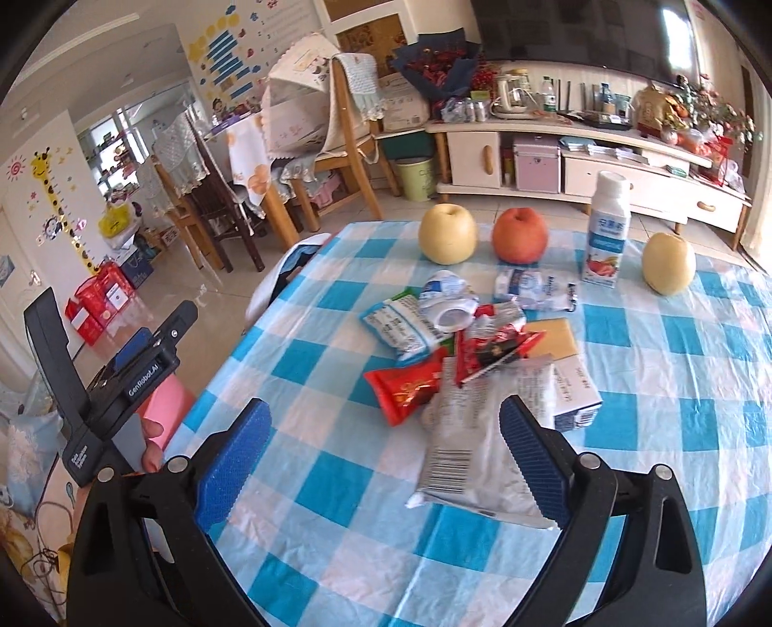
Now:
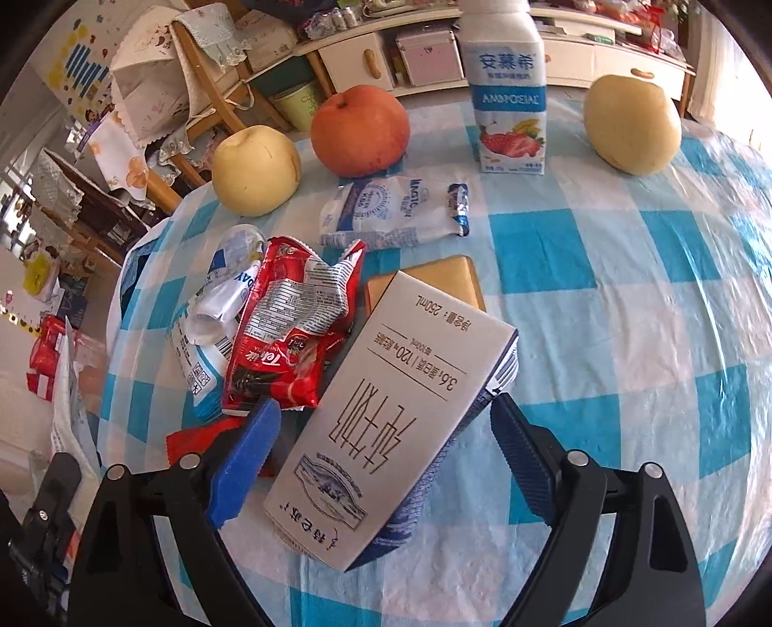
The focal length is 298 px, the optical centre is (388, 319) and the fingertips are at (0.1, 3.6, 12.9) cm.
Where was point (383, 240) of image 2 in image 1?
[535, 304]
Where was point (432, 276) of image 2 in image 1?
[553, 326]
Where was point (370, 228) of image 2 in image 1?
[529, 297]
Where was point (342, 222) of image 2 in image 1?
[511, 289]
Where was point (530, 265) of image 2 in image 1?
[600, 331]
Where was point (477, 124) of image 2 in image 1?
[587, 252]
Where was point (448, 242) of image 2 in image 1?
[562, 312]
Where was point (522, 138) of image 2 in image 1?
[607, 265]
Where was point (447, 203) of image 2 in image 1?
[567, 293]
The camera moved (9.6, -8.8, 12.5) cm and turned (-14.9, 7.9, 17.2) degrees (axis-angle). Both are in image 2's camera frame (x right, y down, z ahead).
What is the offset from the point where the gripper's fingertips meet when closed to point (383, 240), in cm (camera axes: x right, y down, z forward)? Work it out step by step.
Same point in image 1: (535, 304)
Lens distortion: too large to triangulate
Depth ≈ 16.0 cm
Right of the camera = (x - centre x) × depth / focal length = (383 - 388) × 16.0 / 298 = -0.3 cm
Down from the camera = (y - centre y) × depth / focal length = (240 - 319) × 16.0 / 298 = -4.2 cm
From the fingertips = (right, down, depth) - fingertips = (-0.3, -4.2, 16.0) - (0.1, 3.6, 12.9) = (-0.4, -7.8, 3.1) cm
Between the fingers? no
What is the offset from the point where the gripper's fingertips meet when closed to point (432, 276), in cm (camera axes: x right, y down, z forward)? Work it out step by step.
Same point in image 1: (553, 326)
Lens distortion: too large to triangulate
Depth ≈ 15.2 cm
Right of the camera = (x - centre x) × depth / focal length = (432 - 388) × 15.2 / 298 = 2.2 cm
Down from the camera = (y - centre y) × depth / focal length = (276 - 319) × 15.2 / 298 = -2.2 cm
From the fingertips = (right, down, depth) - fingertips = (2.2, -2.2, 15.2) - (0.1, 3.6, 12.9) = (2.1, -5.8, 2.3) cm
Between the fingers? no
